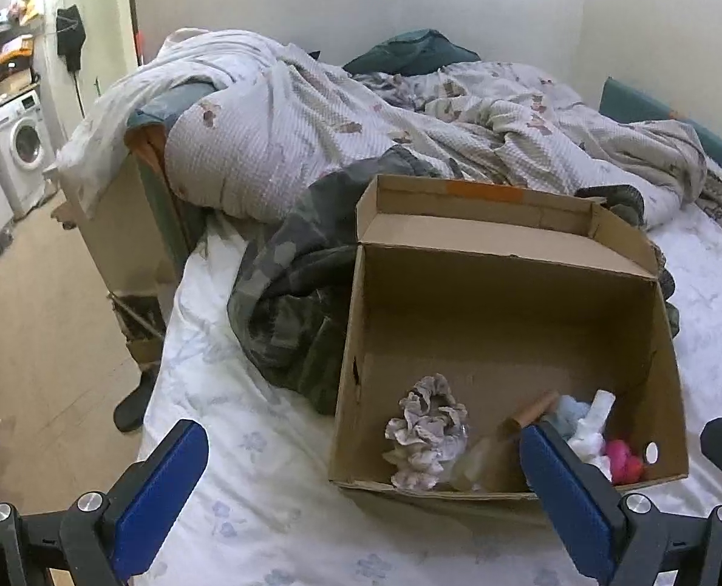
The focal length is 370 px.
Q: distance the camouflage jacket located at (296,293) and the grey-white scrunchie located at (425,431)
No need to be exact. Write numbers in words.
A: nineteen centimetres
Q: Would you say the blue-and-white plush located at (586,425) or the small brown tube located at (534,409) is farther from the camera?
A: the small brown tube
Q: What's the depth to the rumpled quilt located at (338,130)? No need to be exact. Write numbers in words.
A: fifty-nine centimetres
Q: Depth estimate for the pink soft toy located at (624,455), please. No need to be exact. Write numbers in words.
A: twenty-four centimetres
Q: Estimate depth: the open cardboard box located at (665,361). No need to be exact. Write numbers in words.
A: twenty-five centimetres
Q: how far away is the grey-white scrunchie located at (425,431) from the camera in this shot
No need to be exact. Write numbers in words.
A: twenty-seven centimetres
Q: Estimate the real-world distance between the rumpled quilt located at (338,130) and the small brown tube located at (534,409). No need to be exact. Write numbers in words.
A: fifty-one centimetres
Q: What depth does the camera see the camouflage jacket located at (296,293) at? No need to be exact. Write numbers in words.
A: thirty-eight centimetres
